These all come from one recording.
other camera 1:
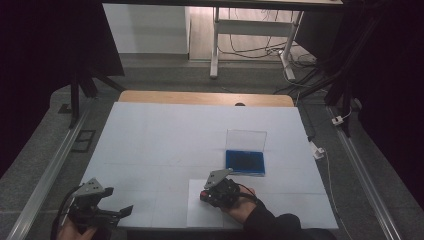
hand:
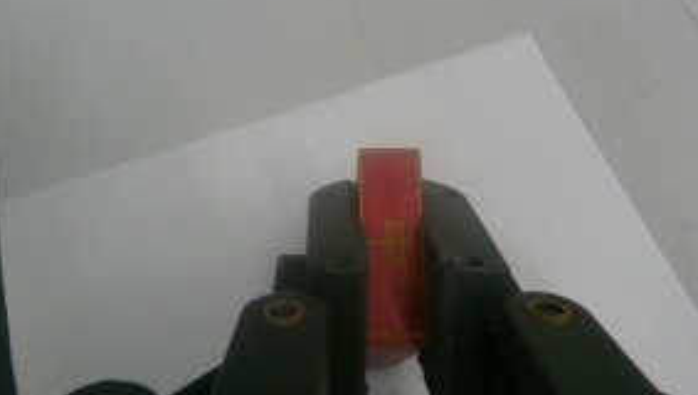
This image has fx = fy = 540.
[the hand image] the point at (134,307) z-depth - 12 cm
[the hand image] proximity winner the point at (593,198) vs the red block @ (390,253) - The red block @ (390,253)
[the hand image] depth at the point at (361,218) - 9 cm
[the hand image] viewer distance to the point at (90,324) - 12 cm
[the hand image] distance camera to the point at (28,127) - 14 cm
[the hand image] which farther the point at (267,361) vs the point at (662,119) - The point at (662,119)
